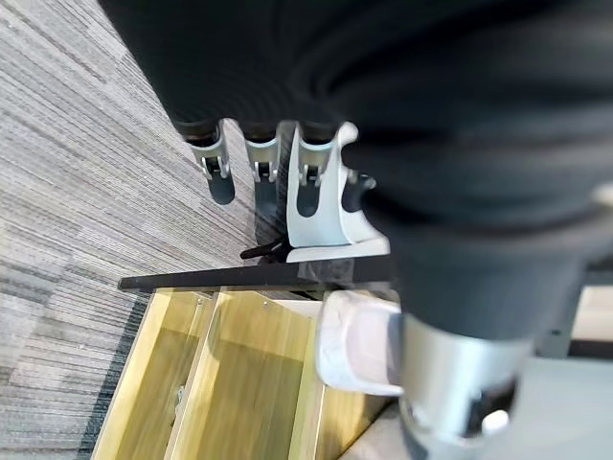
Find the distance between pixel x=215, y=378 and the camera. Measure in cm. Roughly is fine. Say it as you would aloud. Thirty-six centimetres.
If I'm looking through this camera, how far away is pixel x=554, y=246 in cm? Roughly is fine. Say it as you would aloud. Six centimetres.
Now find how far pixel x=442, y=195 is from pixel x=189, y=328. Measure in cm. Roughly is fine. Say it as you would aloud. Fifty-five centimetres.
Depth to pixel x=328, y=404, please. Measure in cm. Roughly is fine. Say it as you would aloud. Twenty-four centimetres.
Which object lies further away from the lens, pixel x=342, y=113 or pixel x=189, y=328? Pixel x=189, y=328.
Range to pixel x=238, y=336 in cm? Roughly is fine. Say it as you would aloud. Thirty-nine centimetres.
